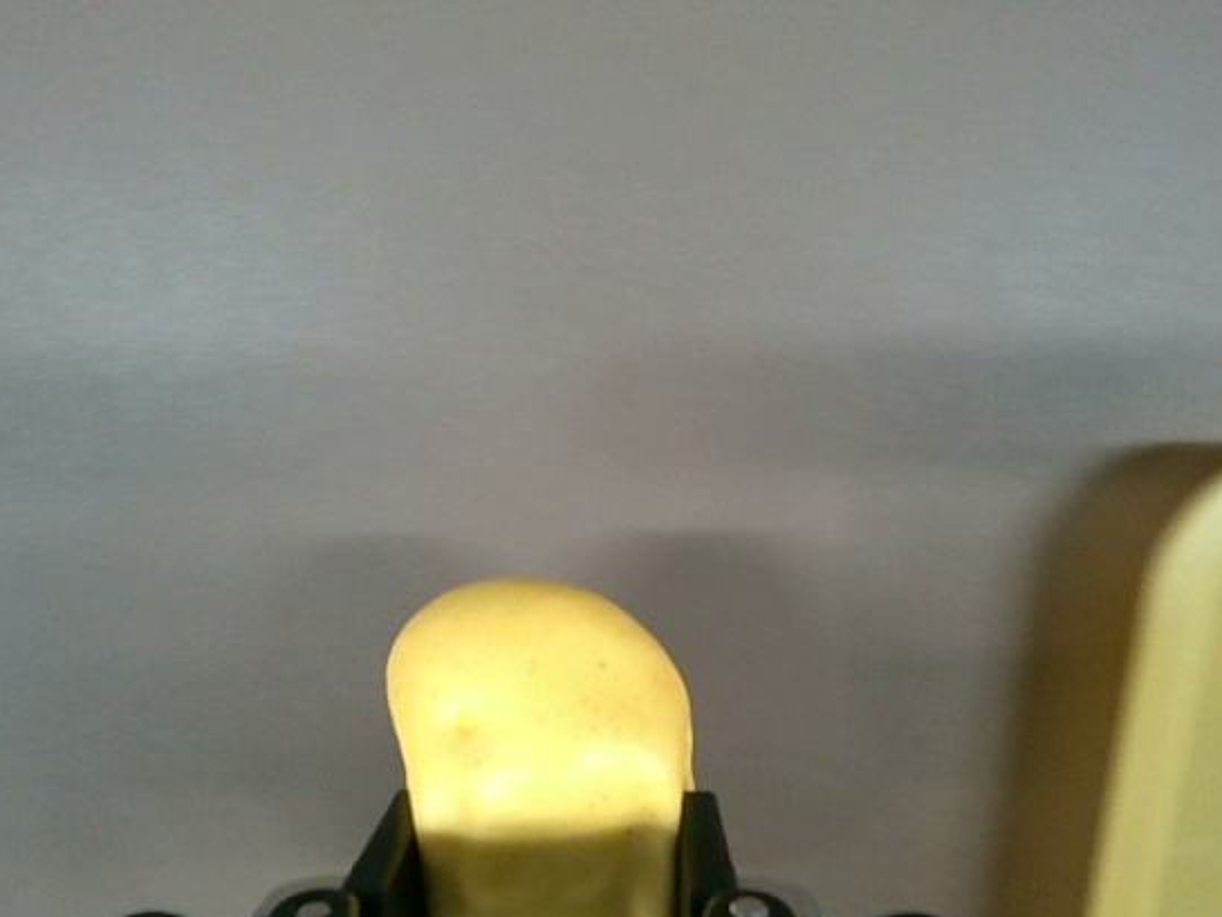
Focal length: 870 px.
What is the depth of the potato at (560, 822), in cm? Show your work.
True span ≈ 4.5 cm
Opposite edges: (414, 839), (682, 809)
Span in pixels = √((682 − 414)² + (839 − 809)²) = 270 px
Depth = focal length × true span ÷ span in pixels = 870 × 4.5 ÷ 270 = 14.5 cm
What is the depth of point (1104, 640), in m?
0.219
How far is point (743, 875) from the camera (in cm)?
23.7
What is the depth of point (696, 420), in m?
0.211
